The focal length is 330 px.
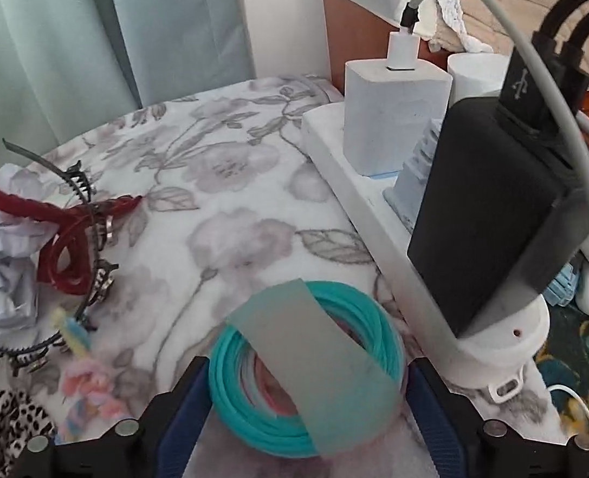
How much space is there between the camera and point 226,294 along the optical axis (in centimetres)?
15.6

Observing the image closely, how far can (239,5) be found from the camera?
290 mm

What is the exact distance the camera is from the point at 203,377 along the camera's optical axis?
0.329ft

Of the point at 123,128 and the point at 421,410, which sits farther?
the point at 123,128

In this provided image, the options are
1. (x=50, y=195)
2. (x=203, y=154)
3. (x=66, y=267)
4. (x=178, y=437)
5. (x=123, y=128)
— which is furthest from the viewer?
(x=123, y=128)

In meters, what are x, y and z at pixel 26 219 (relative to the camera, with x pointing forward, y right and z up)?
(0.144, -0.152, 0.016)

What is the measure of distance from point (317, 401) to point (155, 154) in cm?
25.3

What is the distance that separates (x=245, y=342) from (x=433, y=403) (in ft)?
0.217

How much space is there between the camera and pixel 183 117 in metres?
0.312

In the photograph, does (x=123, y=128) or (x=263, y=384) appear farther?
(x=123, y=128)

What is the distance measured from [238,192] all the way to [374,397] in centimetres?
15.3

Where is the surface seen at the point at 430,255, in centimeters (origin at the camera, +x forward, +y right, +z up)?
(9.7, 4.2, -0.4)

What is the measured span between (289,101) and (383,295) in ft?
0.720

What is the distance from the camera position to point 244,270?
6.46 inches

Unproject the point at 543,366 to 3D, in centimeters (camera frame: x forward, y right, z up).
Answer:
(15.8, 16.1, -7.8)

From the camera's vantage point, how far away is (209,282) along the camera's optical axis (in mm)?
162

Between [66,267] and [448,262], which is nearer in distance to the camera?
[448,262]

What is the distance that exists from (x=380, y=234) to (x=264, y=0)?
306 millimetres

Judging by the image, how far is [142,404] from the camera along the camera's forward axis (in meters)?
0.123

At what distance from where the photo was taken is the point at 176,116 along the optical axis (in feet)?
1.046

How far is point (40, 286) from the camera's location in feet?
0.613

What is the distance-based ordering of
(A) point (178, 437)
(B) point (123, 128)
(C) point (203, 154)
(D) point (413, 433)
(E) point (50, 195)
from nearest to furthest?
1. (A) point (178, 437)
2. (D) point (413, 433)
3. (C) point (203, 154)
4. (E) point (50, 195)
5. (B) point (123, 128)

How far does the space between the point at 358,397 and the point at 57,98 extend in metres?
0.392
